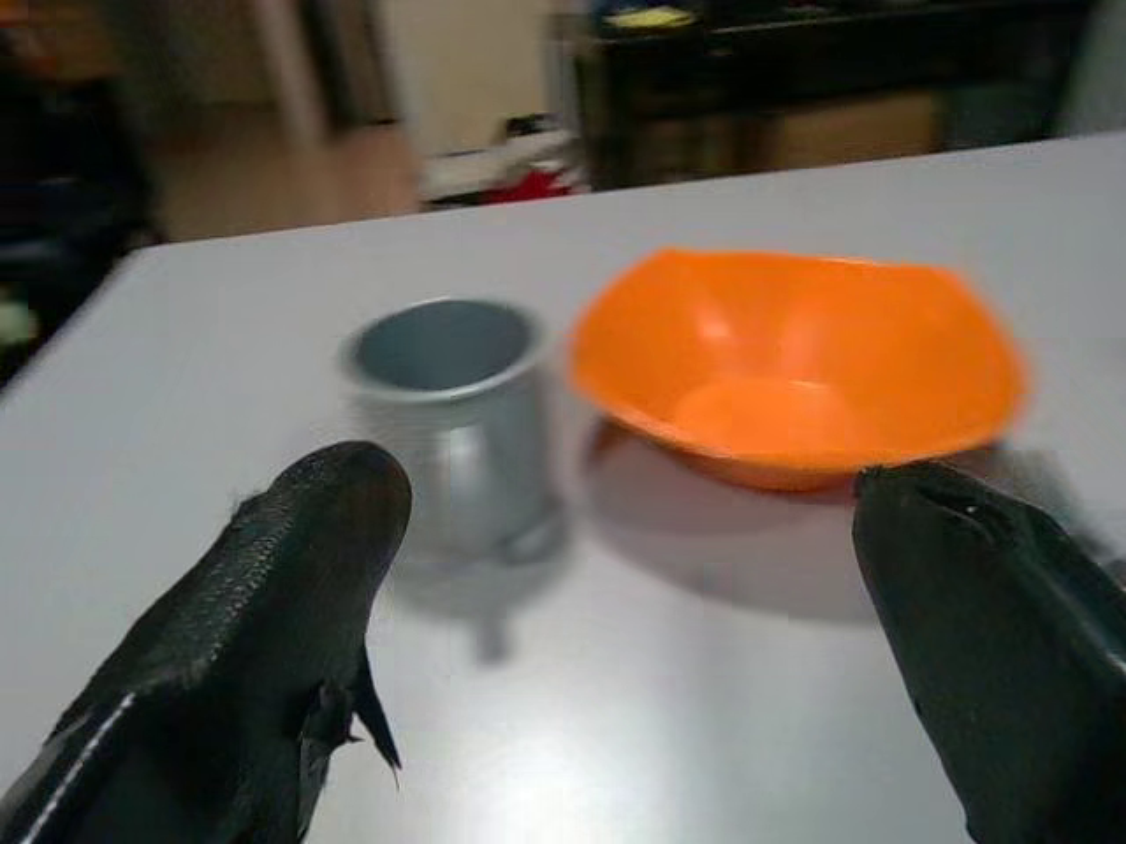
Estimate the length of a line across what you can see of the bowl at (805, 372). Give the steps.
True size ≈ 17.9 cm
Edges: (571, 364), (1025, 380)
Apparent size = √((1025 - 571)² + (380 - 364)²) = 454 px
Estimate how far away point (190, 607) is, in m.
0.061
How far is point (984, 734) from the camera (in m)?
0.072
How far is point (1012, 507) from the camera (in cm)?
7.6
